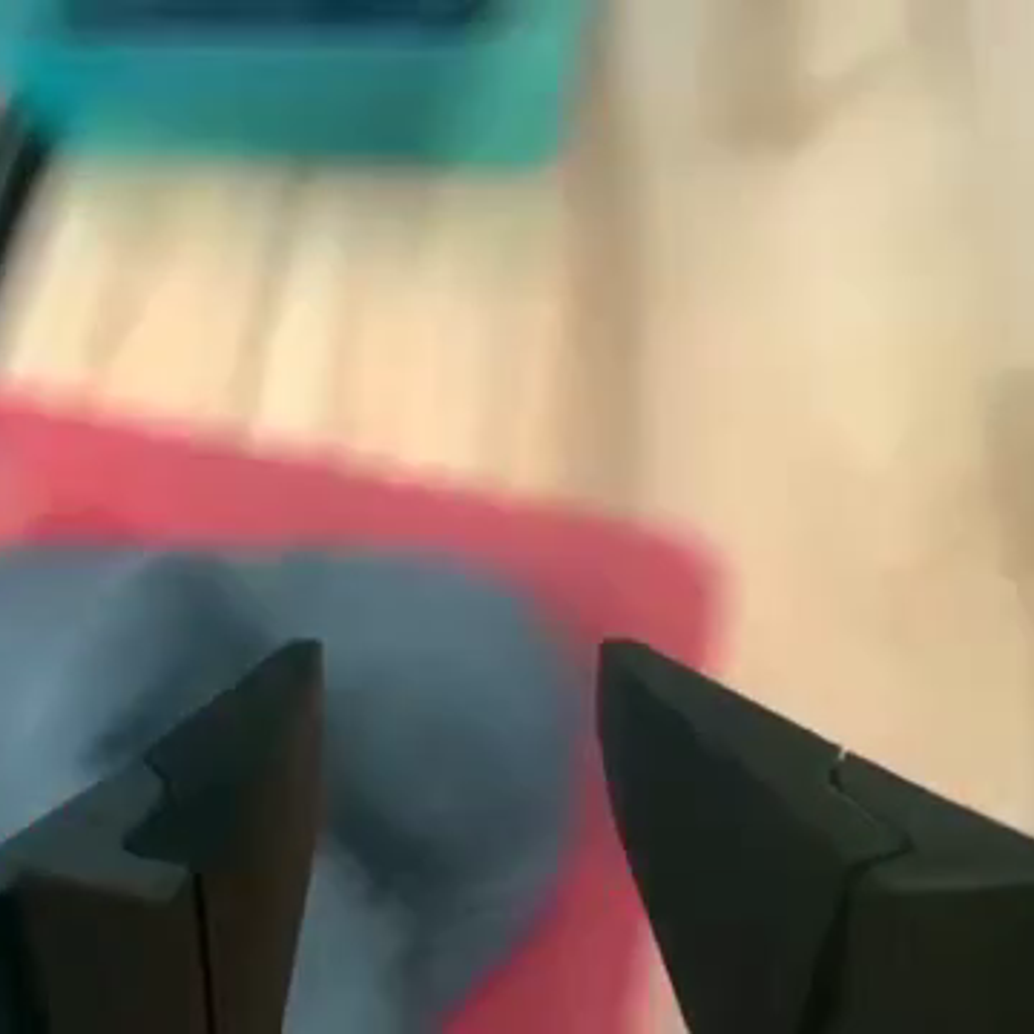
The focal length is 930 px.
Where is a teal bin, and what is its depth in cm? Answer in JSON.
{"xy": [389, 90], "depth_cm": 36.2}
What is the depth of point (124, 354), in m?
0.377
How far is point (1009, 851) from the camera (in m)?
0.061
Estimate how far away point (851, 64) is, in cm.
37.2
